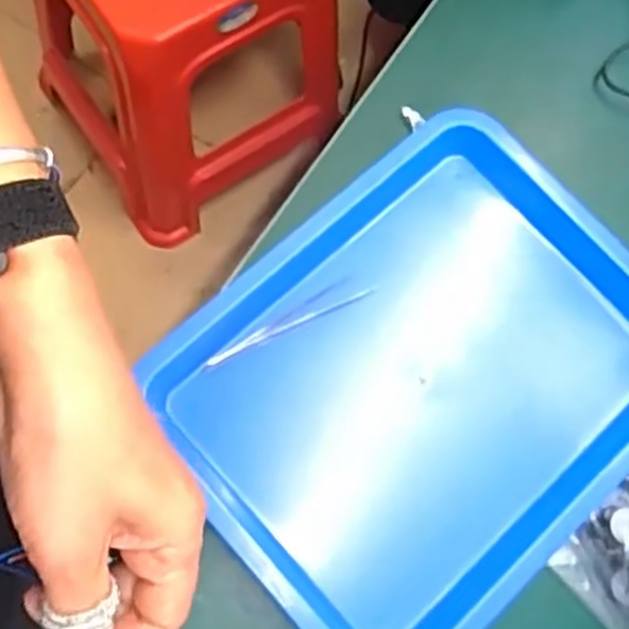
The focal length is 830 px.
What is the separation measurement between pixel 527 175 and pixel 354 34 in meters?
0.960

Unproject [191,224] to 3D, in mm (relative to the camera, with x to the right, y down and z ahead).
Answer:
(-194, -142, 1312)

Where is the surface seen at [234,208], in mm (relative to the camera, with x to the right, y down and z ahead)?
(-129, -171, 1336)

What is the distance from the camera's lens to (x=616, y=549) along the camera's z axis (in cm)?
53.9

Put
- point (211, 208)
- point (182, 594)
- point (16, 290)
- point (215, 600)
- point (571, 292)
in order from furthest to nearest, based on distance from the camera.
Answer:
point (211, 208) > point (571, 292) > point (215, 600) > point (182, 594) > point (16, 290)

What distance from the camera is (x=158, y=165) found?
1206 mm

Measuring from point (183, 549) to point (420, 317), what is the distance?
0.351 m

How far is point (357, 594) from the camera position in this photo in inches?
22.04

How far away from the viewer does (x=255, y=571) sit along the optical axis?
50.6 cm

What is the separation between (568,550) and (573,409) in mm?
94

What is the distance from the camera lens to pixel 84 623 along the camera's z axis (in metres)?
0.284

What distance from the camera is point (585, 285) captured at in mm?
590

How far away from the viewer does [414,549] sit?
57.3 centimetres

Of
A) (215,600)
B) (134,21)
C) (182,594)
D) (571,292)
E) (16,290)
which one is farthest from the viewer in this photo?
(134,21)

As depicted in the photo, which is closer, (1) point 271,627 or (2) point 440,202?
(1) point 271,627

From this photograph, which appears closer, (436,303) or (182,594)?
(182,594)

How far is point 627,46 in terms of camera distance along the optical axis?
2.091 feet

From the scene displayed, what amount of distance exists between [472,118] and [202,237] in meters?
0.826

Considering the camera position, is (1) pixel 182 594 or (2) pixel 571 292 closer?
(1) pixel 182 594

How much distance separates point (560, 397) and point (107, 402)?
39.5 centimetres

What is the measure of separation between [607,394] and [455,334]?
0.112 m

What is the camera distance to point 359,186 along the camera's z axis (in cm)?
56.5

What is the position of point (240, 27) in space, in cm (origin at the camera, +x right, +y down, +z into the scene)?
(-8.8, -34.2, 97.7)
